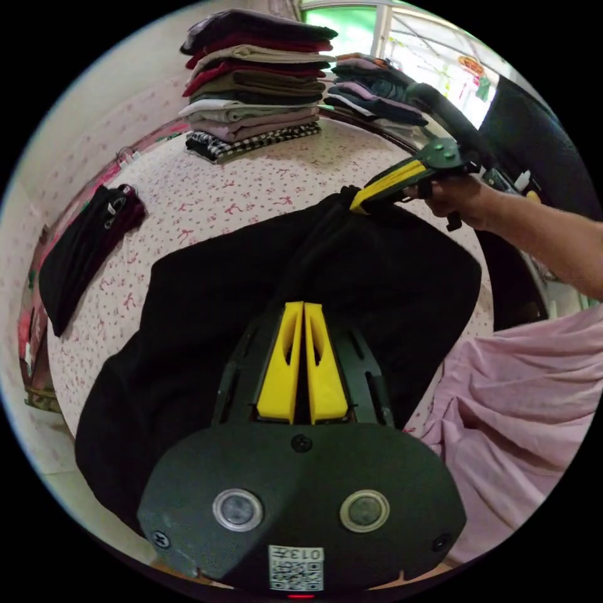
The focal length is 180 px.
Q: Check which of the spot at pixel x=157, y=299 and the spot at pixel x=157, y=246 is farther from the camera.
A: spot at pixel x=157, y=246
Q: Check which of the spot at pixel x=300, y=159 and the spot at pixel x=411, y=426 is farther from the camera.
A: spot at pixel x=300, y=159
Q: Check which of the spot at pixel x=156, y=255 and the spot at pixel x=269, y=161 is farther from the camera.
A: spot at pixel x=269, y=161
Q: depth from camera for the spot at pixel x=348, y=179
In centimeters, please. Digits only.
A: 32.7
